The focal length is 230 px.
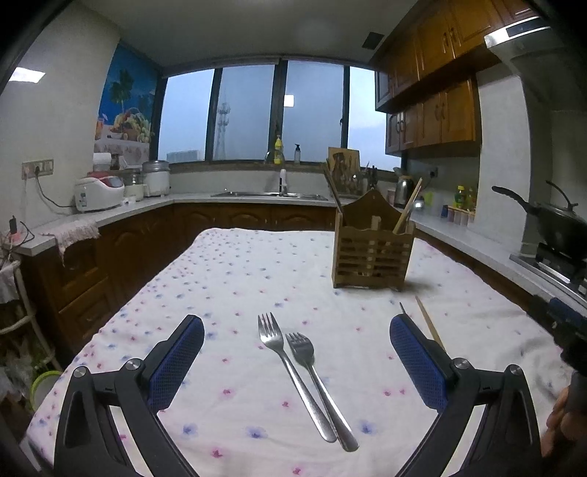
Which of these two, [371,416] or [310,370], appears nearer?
[371,416]

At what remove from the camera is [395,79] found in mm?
1348

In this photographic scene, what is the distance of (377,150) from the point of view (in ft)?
6.83

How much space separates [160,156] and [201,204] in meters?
1.29

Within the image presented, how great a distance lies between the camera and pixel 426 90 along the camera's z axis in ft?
3.62

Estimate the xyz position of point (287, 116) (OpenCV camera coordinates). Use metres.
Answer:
(-0.066, -1.364, 2.020)

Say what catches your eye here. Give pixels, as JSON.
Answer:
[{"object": "kitchen bench", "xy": [228, 279]}]

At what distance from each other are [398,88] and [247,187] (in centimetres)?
164.0

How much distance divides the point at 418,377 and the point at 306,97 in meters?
2.49

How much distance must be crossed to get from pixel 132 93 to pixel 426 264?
9.037 feet

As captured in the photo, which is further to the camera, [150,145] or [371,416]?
[150,145]

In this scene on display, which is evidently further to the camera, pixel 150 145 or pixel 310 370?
pixel 150 145

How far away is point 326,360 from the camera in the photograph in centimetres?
21.8

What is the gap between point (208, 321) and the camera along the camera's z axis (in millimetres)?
282

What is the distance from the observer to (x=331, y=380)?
191mm

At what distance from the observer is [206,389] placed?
0.17 metres

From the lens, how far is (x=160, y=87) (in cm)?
183.1

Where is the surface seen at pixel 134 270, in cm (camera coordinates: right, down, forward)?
(-94.0, 11.5, 110.4)
